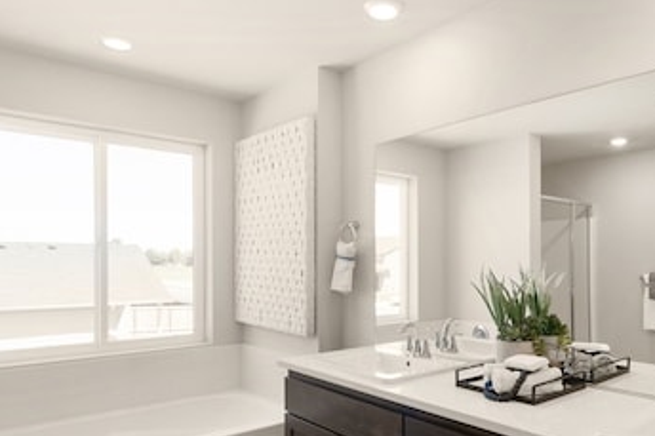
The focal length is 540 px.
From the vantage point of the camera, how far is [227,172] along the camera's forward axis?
4.02 meters

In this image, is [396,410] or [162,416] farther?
[162,416]

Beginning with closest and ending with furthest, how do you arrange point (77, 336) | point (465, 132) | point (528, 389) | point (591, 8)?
point (528, 389)
point (591, 8)
point (465, 132)
point (77, 336)

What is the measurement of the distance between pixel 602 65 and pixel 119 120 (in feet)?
9.36

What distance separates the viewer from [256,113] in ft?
12.8

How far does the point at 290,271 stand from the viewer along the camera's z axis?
10.8 feet

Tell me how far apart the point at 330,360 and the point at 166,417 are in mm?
1591

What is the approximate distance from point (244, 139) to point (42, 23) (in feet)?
4.33

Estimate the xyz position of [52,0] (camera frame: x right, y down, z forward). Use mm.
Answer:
(-1143, -916, 2677)

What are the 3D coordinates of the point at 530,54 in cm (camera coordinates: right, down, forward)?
(82, -65, 211)

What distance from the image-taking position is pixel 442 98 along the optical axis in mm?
2548

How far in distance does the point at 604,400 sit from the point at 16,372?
3.05 meters

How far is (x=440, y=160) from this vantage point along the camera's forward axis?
257 cm

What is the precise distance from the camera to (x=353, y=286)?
3.07 meters

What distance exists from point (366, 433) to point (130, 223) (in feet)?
7.90

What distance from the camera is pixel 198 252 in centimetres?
396

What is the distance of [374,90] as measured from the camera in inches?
119

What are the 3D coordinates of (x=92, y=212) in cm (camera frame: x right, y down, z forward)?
(-140, -1, 366)

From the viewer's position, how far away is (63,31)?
3.01m

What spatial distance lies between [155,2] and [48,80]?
1.15 meters

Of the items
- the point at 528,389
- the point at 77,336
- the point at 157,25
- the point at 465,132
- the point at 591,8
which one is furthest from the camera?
the point at 77,336

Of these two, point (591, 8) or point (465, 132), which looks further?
point (465, 132)
